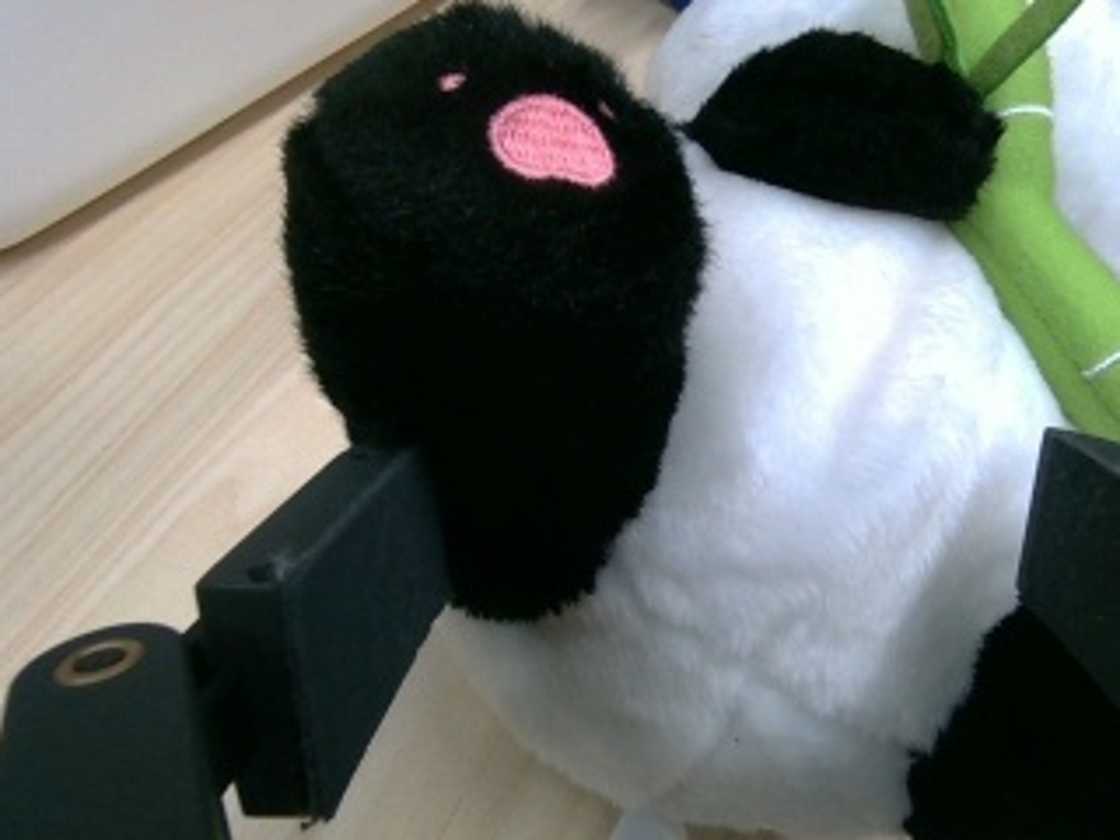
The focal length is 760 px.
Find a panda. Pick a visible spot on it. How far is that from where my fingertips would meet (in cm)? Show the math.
Where the fingertips would meet: at (733, 470), depth ≈ 11.4 cm
Panda: at (698, 362), depth ≈ 10.8 cm
Ahead = object depth - fingertip depth = 10.8 - 11.4 = -0.6 cm
Right of the fingertips ≈ -0.5 cm
Down from the fingertips ≈ -1.6 cm
Total distance = √(ahead² + right² + down²) = √((-0.6)² + (-0.5)² + (-1.6)²) = 1.8 cm
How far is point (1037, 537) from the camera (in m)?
0.091
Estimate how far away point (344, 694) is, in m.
0.070
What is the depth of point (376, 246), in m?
0.083
